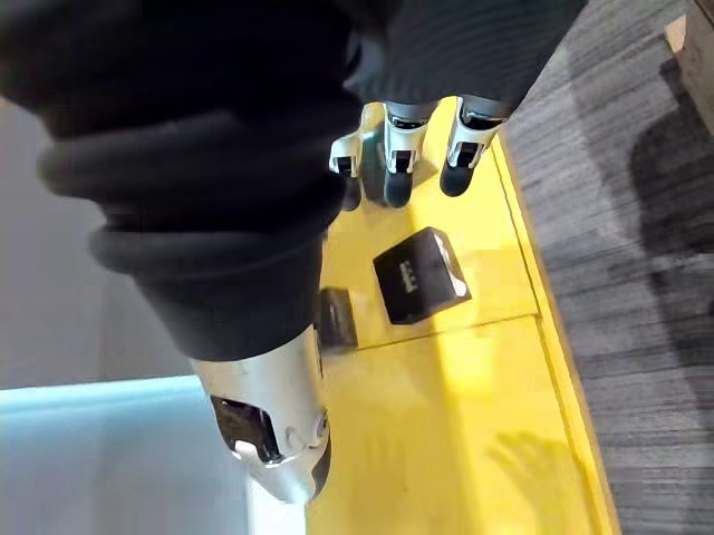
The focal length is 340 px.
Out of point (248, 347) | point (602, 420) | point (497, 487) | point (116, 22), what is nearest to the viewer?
point (116, 22)

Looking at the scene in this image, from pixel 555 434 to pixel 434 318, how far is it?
0.613 feet

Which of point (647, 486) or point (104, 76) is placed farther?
point (647, 486)

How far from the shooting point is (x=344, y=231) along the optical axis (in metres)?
0.610

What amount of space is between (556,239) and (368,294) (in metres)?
0.336

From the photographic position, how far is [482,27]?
2.09 inches

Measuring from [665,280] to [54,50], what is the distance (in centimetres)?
65.7

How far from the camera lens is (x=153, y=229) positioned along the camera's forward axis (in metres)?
0.048

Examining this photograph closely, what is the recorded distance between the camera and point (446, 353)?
0.455 m

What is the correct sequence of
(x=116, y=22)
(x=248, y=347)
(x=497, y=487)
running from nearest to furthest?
(x=116, y=22)
(x=248, y=347)
(x=497, y=487)

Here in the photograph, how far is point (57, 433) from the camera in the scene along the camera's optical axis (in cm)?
63.3

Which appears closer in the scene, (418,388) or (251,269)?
(251,269)

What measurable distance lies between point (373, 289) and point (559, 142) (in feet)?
1.370

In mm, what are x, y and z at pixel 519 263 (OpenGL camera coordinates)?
(207, 19, -409)

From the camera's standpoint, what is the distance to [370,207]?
57.2 centimetres

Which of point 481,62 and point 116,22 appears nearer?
point 116,22

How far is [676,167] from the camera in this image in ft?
1.575

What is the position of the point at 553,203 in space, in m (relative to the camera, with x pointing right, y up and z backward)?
(0.356, 0.131, -0.587)

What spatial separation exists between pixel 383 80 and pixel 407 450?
0.505 metres

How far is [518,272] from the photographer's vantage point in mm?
408

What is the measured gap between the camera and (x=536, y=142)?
618 millimetres

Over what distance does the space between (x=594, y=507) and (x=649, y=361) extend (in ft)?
0.861

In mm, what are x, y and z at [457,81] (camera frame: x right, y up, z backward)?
(21, 38, -65)
